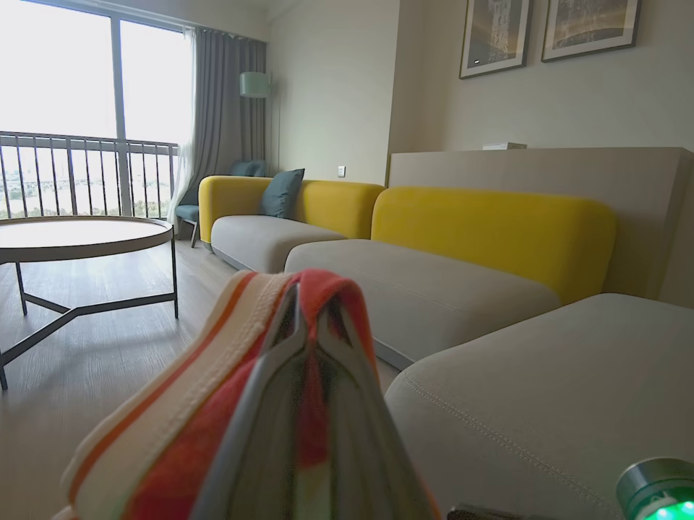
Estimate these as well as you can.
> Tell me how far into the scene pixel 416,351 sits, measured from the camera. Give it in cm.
Roughly 114.9 centimetres from the viewpoint.
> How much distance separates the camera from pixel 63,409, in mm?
963 millimetres from the camera.
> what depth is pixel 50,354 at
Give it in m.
Depth: 1.226 metres.
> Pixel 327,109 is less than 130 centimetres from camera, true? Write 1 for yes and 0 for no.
0
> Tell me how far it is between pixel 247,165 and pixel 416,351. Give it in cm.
They're about 271.7 centimetres apart.
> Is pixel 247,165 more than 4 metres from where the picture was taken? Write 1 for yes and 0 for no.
0
